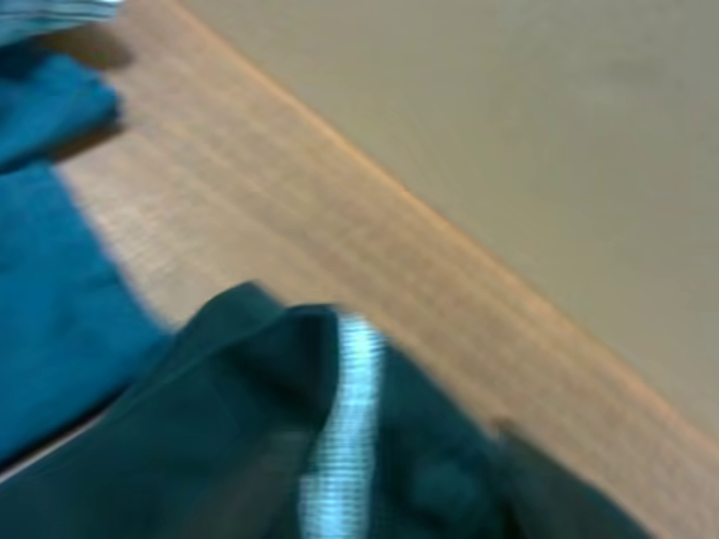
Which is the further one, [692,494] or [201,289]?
[692,494]

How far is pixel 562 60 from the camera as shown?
9.13 inches

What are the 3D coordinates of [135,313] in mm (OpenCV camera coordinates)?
(-78, 15, 177)

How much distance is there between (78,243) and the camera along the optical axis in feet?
0.612

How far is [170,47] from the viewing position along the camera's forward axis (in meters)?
0.295

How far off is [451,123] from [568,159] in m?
0.068

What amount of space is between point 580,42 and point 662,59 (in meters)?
0.038

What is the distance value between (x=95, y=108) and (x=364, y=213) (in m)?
0.138

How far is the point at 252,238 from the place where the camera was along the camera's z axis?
0.762 feet

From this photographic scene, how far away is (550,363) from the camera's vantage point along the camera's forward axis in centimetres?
27.7

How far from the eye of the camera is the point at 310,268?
9.34 inches

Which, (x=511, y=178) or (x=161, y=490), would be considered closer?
(x=161, y=490)

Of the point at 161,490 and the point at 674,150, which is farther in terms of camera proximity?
the point at 674,150

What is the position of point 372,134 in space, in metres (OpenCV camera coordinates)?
(0.008, -0.084, 0.302)

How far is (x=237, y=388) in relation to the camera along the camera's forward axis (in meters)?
0.165

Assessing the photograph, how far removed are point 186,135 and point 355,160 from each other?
10.2 centimetres

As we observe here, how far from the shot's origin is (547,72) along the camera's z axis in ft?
0.780
